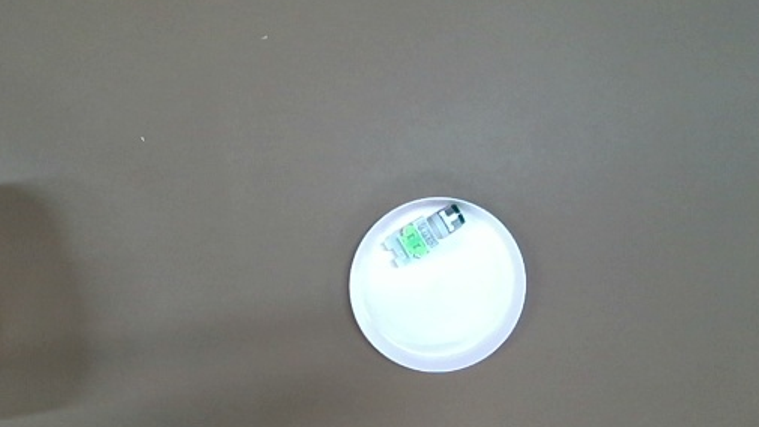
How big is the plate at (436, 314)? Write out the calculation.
True size ≈ 18.5 cm
Edge pixels: (349, 284), (525, 284)
Apparent size = 525 - 349 = 176 px
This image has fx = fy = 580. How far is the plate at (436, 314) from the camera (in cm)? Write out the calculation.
Distance from the camera = focal length · true size / apparent size = 580 · 18.5 / 176 = 61.0 cm
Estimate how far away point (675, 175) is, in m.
0.603
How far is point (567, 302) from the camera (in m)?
0.625
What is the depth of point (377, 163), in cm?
61.3
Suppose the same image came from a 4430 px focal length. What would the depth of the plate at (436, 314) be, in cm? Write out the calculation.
Distance from the camera = focal length · true size / apparent size = 4430 · 18.5 / 176 = 465.7 cm
